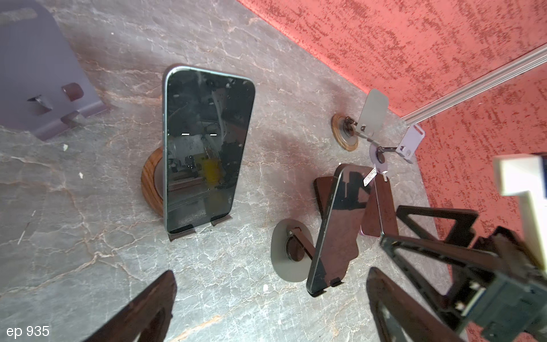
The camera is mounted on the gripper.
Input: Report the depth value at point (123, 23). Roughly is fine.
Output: ~10 in.
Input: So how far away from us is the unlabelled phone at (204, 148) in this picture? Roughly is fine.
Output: ~6 in.
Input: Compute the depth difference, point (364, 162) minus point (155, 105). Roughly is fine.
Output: ~10 in.
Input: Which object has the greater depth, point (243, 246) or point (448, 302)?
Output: Point (243, 246).
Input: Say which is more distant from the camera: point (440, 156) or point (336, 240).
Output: Point (440, 156).
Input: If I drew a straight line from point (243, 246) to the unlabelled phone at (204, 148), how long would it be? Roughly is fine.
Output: ~6 in.
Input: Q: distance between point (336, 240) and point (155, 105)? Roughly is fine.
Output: ~11 in.
